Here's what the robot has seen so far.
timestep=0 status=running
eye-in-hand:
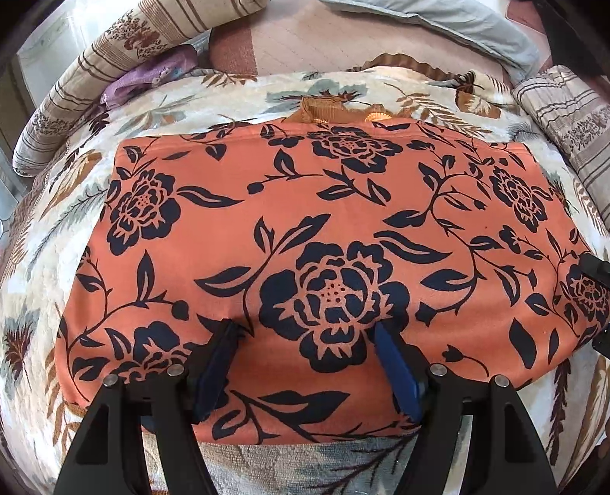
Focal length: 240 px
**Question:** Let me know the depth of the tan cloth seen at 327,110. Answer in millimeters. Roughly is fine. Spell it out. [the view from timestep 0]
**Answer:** Two hundred nine millimetres.

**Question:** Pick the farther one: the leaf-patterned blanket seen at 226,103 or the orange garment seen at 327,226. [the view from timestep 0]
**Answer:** The leaf-patterned blanket.

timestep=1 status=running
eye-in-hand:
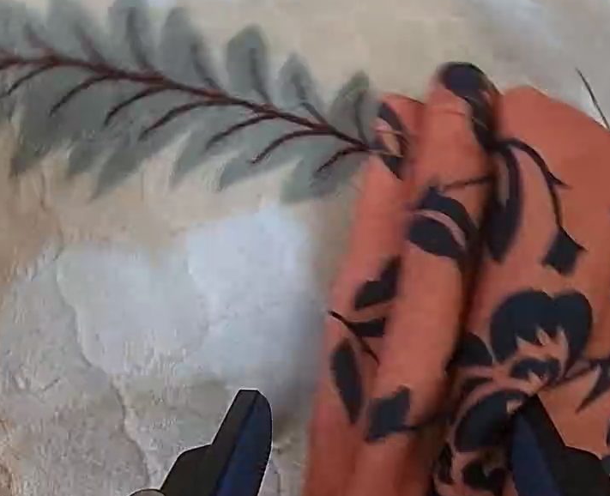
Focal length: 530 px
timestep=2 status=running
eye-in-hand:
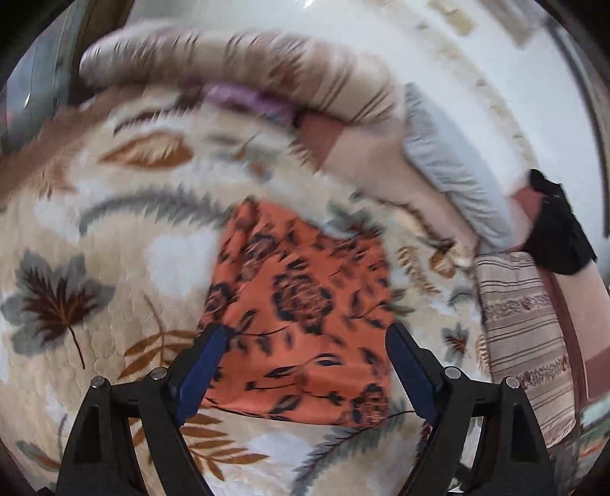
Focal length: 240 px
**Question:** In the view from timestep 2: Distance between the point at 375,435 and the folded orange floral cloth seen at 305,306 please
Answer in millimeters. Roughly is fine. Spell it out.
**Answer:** Two hundred one millimetres.

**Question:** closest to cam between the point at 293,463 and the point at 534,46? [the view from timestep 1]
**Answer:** The point at 293,463.

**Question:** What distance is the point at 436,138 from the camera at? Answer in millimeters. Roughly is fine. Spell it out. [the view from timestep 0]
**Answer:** One hundred eighty-one millimetres.

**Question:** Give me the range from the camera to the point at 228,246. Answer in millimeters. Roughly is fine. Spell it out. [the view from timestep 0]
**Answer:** One hundred twenty-four millimetres.

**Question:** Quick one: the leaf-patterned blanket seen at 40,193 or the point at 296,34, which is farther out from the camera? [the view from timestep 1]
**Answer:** The point at 296,34.

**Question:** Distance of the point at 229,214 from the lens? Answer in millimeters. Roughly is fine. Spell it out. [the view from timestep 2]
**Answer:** Three hundred five millimetres.

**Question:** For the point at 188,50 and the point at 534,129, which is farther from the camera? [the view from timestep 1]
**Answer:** The point at 188,50.

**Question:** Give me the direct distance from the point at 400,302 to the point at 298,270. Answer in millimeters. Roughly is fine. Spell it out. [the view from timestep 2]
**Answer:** Two hundred forty-seven millimetres.

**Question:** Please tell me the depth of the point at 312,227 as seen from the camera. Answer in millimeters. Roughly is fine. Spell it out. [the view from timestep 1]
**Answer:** One hundred forty-six millimetres.

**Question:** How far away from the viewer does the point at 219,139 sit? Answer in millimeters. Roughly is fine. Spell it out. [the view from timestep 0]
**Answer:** One hundred seventy-nine millimetres.

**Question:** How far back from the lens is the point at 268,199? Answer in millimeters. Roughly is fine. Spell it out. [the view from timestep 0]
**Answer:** One hundred forty millimetres.

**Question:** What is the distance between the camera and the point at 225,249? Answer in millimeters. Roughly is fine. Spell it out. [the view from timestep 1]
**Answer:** One hundred thirty-five millimetres.

